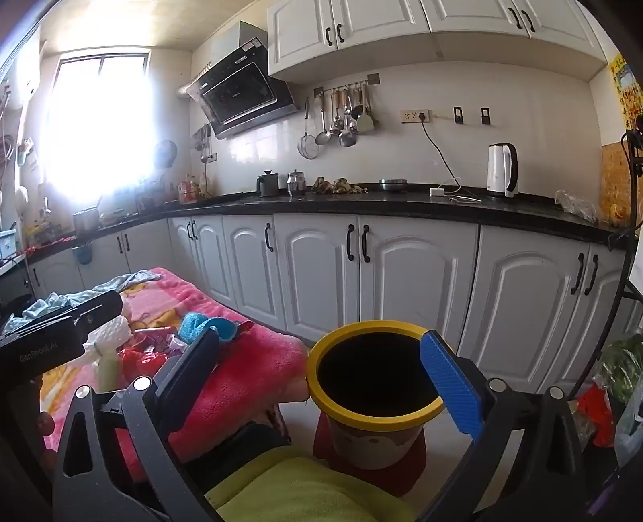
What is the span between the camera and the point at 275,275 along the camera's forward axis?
1.130 m

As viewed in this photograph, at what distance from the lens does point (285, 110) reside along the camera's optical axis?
137.0 cm

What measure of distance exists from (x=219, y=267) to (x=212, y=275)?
133 mm

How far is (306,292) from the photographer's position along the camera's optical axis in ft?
3.450

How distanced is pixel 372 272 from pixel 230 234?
2.594ft

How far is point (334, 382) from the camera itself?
1.616ft

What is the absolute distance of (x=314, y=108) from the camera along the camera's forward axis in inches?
52.28

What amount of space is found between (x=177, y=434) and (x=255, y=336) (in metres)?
0.225

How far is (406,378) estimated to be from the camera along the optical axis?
1.631ft

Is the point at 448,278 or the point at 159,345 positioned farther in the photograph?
the point at 448,278

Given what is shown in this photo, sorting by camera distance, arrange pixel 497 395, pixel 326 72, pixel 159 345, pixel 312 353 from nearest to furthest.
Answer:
pixel 497 395
pixel 159 345
pixel 312 353
pixel 326 72

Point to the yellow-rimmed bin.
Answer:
(342, 416)

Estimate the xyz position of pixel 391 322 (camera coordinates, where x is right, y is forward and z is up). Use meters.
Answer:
(0.157, 0.514, -0.127)

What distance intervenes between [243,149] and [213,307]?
65.43 inches

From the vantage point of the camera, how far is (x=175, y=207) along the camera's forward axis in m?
1.722

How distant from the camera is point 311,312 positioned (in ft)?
3.516

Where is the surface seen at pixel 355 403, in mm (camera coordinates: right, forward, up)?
(91, 546, -350)

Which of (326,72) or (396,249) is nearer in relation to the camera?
(396,249)
